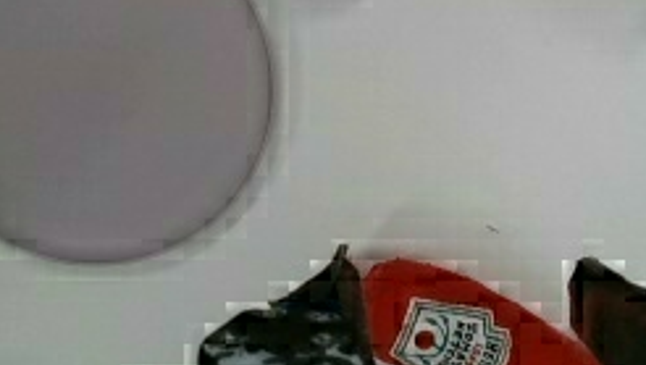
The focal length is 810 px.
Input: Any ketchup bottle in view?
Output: Yes
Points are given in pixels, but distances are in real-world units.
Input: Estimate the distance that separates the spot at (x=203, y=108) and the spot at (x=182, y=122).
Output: 0.017 m
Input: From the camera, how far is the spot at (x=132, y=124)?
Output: 0.541 m
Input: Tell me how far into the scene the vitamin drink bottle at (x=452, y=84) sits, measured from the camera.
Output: Not visible
